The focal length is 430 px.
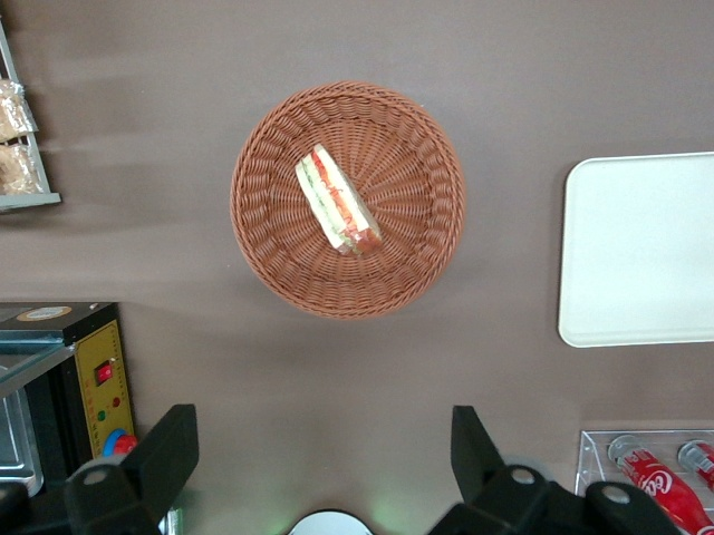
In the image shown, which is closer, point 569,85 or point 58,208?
point 569,85

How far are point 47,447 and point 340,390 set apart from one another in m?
0.382

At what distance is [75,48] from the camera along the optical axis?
55.6 cm

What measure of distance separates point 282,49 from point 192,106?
0.140m

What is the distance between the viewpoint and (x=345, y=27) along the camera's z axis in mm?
543

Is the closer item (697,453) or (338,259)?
(338,259)

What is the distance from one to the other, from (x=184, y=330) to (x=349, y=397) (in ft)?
0.878

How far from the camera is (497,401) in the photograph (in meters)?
0.658

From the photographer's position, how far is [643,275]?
0.604 meters

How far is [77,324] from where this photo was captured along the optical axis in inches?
21.34

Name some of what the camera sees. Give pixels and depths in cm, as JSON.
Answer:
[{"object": "tray", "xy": [642, 251], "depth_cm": 59.6}, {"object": "basket", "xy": [263, 239], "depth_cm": 57.8}, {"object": "sandwich", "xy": [338, 204], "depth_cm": 48.9}]

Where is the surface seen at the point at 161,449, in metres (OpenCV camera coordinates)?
(-0.056, 0.049, 0.120)

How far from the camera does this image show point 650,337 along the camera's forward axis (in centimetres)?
62.5

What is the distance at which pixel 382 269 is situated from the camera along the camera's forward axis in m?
0.599

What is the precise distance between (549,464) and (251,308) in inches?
20.66

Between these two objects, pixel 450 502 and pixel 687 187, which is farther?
pixel 450 502

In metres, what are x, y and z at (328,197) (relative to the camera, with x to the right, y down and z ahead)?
(-0.036, -0.087, 0.498)

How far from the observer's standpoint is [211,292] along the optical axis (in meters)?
0.628
